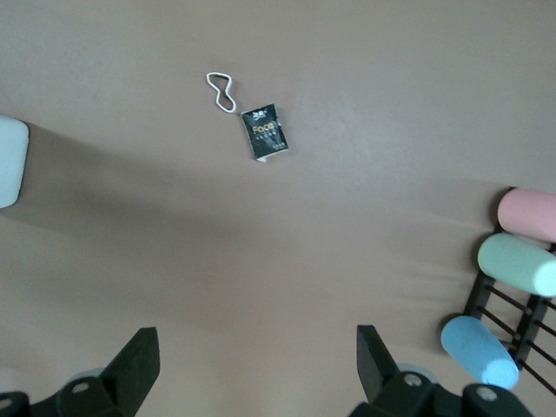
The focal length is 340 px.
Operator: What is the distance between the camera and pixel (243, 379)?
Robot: roughly 60.8 cm
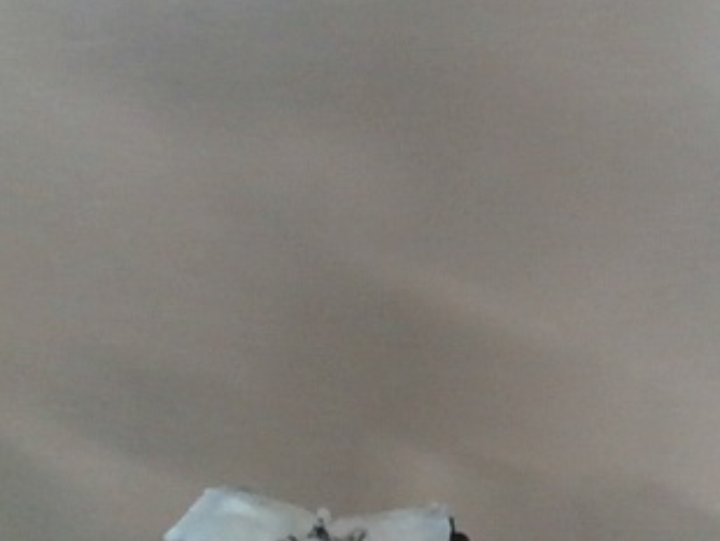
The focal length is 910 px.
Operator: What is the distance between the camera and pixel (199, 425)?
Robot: roughly 23.1 cm
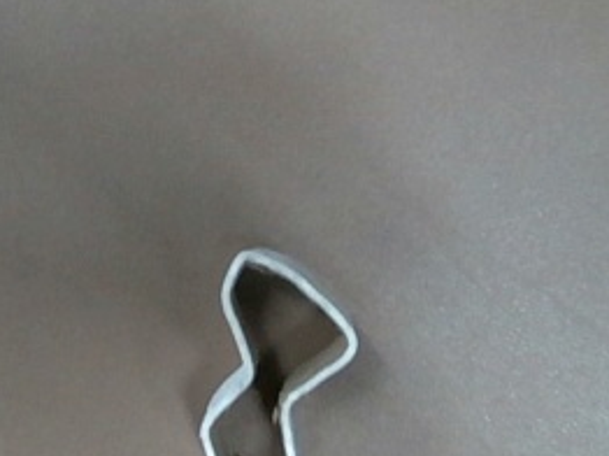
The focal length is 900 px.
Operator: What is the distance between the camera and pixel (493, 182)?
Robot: roughly 23.0 cm
